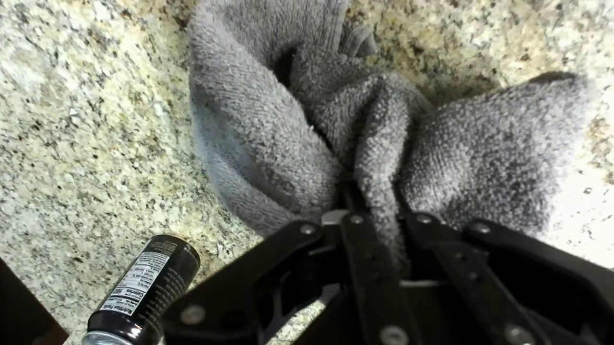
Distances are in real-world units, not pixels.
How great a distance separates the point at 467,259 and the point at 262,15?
0.21 m

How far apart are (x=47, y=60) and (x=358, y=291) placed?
1.145 feet

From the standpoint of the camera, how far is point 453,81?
267 millimetres

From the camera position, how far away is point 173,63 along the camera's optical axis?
0.953 ft

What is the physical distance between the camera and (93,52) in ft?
0.97

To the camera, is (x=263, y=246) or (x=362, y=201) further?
(x=362, y=201)

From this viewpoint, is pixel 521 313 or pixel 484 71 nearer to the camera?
pixel 521 313

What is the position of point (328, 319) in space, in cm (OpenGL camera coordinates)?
(0.5, -3.5, -8.5)

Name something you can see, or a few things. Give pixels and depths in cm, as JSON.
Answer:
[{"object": "black can", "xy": [143, 292], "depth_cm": 33.2}, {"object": "speckled beige counter", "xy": [72, 120], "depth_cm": 33.6}, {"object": "grey terry cloth", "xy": [480, 153], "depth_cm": 15.7}]

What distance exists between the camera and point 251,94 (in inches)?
6.47

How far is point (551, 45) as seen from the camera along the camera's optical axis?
0.24 m

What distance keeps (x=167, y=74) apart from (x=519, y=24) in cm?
26.9

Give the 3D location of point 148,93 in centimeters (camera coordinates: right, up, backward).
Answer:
(-14.0, 7.0, -30.8)

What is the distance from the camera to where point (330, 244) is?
0.12 meters

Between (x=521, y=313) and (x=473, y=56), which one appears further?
(x=473, y=56)

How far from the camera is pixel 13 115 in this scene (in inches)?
13.56

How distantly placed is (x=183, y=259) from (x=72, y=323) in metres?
0.32

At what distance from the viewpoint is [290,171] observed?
0.521 feet
